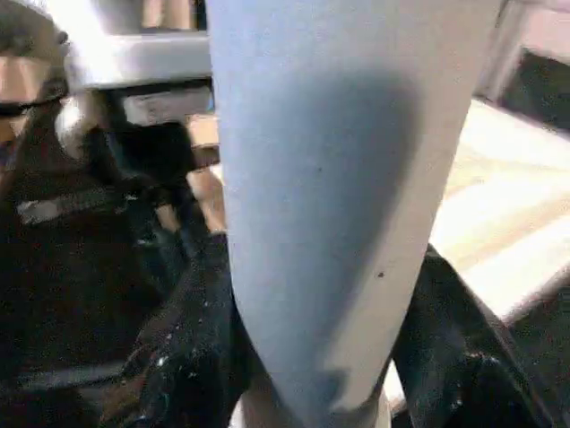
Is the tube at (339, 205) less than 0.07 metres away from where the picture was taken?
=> Yes
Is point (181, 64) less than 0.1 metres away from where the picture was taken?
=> No
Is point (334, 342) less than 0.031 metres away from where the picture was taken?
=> No
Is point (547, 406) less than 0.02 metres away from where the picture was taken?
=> No
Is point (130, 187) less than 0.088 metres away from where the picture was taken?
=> No
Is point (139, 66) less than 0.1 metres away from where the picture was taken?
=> No
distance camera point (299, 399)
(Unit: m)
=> It's 0.074 metres away.
